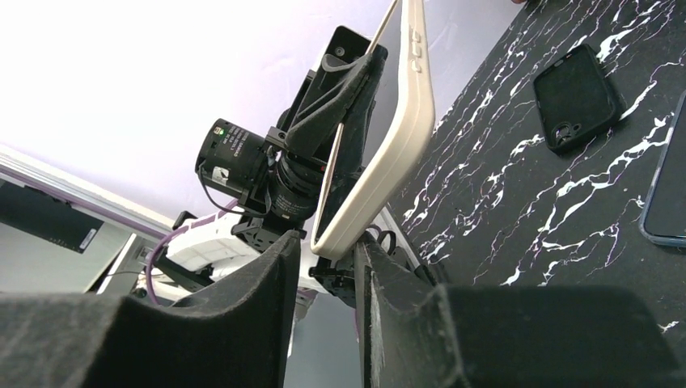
How far is the phone case at pixel (658, 240) beyond where the jaws currently end, along the gripper axis?
A: 3.2 centimeters B: 5.8 centimeters C: 1.8 centimeters
Answer:
B
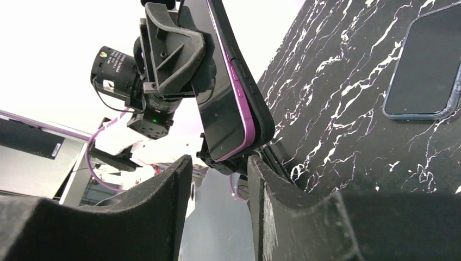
How far is the phone case at pixel (441, 115) beyond where the jaws currently end, along the gripper axis?
A: 9.4 centimeters B: 4.3 centimeters C: 2.0 centimeters
Answer:
A
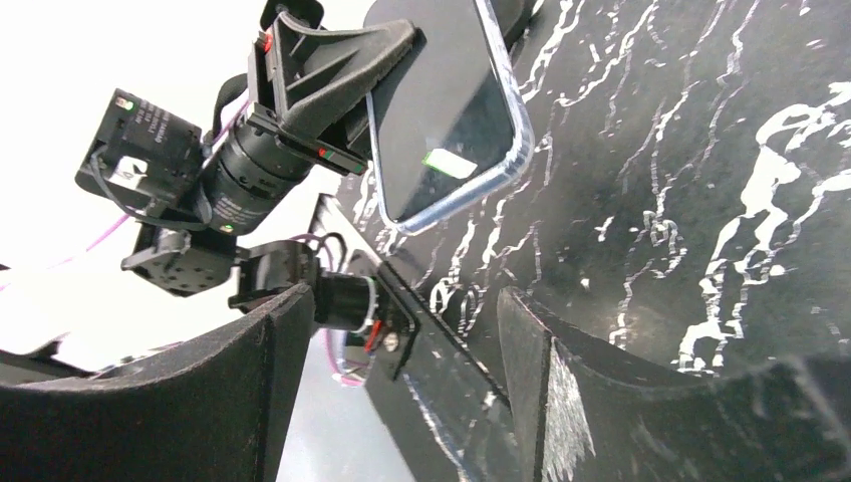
How far is the phone case at pixel (506, 171) beyond where the jaws currently end, along the gripper axis?
A: 2.0 centimeters B: 3.8 centimeters
Answer:
B
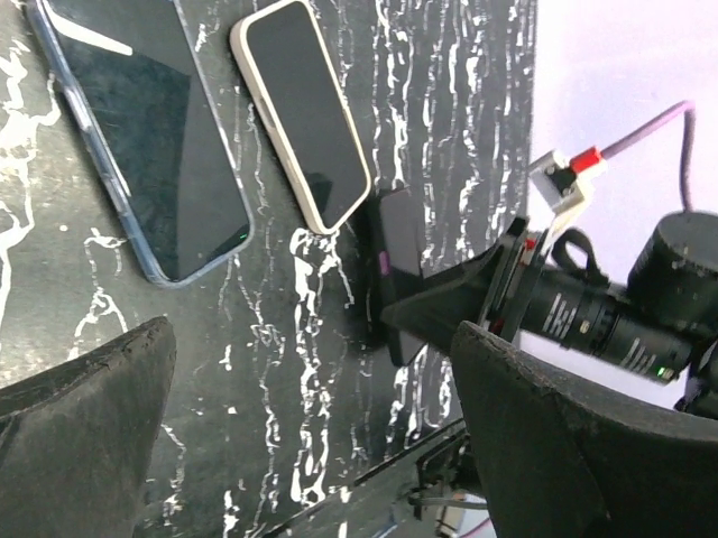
How far is the phone at pixel (114, 44) beyond where the jaws currently end, along the gripper axis?
A: 98.1 centimeters B: 51.7 centimeters C: 27.3 centimeters D: 14.4 centimeters
Answer:
D
